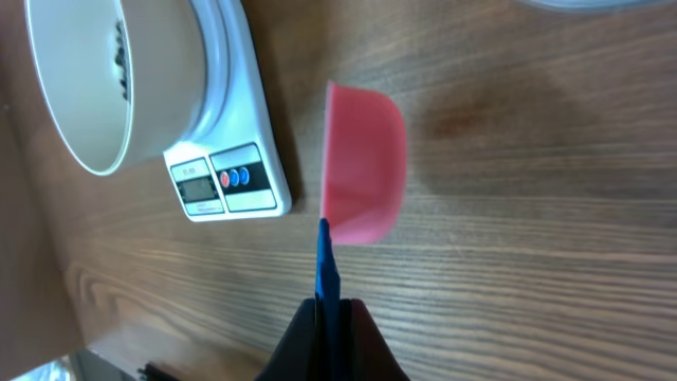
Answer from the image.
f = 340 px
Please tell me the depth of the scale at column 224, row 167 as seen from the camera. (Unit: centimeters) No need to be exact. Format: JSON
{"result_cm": 30}
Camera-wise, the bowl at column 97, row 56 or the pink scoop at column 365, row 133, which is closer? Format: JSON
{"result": "pink scoop"}
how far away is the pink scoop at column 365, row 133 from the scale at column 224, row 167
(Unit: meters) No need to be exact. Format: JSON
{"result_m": 0.19}
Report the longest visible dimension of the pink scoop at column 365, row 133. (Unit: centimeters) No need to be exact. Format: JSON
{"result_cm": 6}
